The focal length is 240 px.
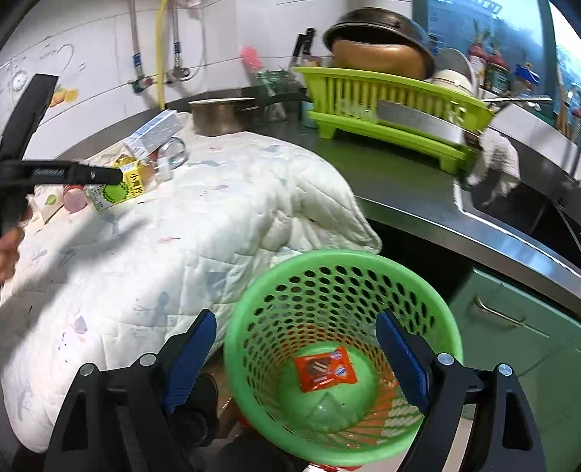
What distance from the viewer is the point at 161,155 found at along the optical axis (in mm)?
367

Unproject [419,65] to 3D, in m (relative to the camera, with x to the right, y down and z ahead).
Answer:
(0.264, -0.363, 0.342)

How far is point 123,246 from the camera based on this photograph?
0.785 feet

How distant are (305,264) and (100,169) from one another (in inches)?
10.60

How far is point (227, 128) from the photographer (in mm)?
555

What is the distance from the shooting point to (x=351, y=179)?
365 millimetres

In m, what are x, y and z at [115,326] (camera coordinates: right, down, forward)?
(-0.169, 0.084, 0.169)

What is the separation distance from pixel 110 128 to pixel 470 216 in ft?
2.740

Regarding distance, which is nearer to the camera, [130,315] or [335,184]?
[130,315]

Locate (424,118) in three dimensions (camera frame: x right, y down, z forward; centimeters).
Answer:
(24.8, -22.4, 35.1)

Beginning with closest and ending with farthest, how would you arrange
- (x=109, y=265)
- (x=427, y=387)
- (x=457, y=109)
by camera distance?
1. (x=427, y=387)
2. (x=109, y=265)
3. (x=457, y=109)

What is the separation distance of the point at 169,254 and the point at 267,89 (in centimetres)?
62.9

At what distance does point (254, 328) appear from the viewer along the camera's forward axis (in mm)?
275

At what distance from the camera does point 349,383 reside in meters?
0.374

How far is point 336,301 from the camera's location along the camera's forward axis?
0.363 metres

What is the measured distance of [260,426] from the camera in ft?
0.516

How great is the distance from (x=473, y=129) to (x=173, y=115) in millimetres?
564

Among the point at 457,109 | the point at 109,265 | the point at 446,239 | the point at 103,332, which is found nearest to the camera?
the point at 103,332

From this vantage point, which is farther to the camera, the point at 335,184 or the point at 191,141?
the point at 191,141

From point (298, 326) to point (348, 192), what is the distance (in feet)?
0.764

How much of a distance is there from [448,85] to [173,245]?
1.812ft

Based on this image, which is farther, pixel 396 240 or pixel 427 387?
pixel 396 240

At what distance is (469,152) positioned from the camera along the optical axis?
0.342 metres
